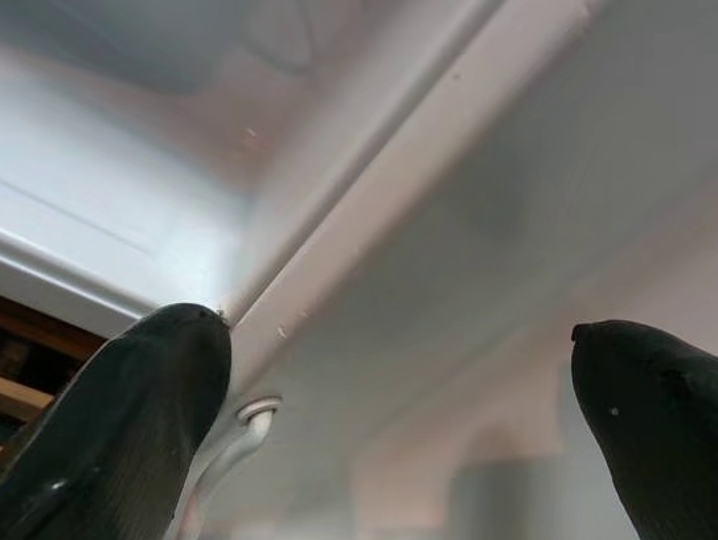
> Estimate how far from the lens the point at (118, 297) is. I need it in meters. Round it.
approx. 0.20 meters
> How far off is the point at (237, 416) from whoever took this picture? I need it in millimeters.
approx. 100 millimeters
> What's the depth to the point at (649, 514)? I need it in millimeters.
approx. 78 millimeters
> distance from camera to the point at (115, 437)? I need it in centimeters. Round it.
approx. 6 centimeters
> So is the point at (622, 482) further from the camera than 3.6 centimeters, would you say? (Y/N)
Y
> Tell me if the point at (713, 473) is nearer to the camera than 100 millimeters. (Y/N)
Y
